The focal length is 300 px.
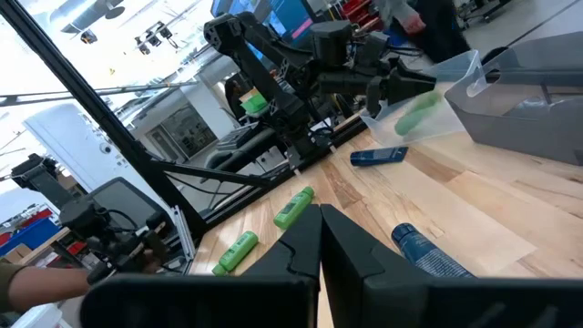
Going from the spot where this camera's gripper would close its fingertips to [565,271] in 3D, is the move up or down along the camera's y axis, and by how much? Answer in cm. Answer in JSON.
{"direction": "down", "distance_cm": 6.4}

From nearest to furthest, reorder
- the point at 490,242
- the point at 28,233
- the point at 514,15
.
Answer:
the point at 490,242
the point at 28,233
the point at 514,15

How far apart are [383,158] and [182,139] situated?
4.370 meters

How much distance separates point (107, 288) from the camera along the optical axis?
0.034 meters

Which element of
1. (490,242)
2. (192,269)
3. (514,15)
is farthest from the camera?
(514,15)

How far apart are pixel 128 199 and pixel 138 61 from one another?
2951mm

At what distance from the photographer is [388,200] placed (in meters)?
0.432

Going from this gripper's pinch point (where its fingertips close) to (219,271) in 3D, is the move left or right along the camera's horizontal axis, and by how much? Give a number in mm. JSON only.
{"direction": "left", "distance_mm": 143}

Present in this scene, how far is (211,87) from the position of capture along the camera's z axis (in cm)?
441.2

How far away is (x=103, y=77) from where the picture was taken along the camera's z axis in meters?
3.822

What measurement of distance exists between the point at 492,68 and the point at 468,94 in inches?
3.29

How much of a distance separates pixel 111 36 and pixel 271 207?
13.820 ft

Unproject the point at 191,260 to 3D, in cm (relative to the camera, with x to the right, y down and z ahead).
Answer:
(-22.9, 21.7, 67.3)

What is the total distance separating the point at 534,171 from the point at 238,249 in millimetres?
453

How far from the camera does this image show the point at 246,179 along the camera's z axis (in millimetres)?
757

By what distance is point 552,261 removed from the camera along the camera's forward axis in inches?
9.35

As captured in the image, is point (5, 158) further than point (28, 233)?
Yes

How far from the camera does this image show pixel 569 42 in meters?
0.372

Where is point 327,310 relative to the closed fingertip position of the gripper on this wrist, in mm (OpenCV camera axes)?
(29, 144, 219)

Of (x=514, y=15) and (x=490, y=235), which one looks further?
(x=514, y=15)

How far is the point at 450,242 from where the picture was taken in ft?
1.013

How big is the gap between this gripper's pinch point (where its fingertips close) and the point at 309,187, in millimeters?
492

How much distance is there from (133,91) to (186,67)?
0.781 meters

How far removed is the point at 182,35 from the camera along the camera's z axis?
3.981 meters

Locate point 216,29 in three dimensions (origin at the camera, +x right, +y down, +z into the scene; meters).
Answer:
(-0.165, -0.297, 0.644)

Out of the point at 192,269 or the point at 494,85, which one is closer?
the point at 494,85

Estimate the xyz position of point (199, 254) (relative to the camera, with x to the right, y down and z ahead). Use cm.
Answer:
(-21.4, 20.7, 68.0)
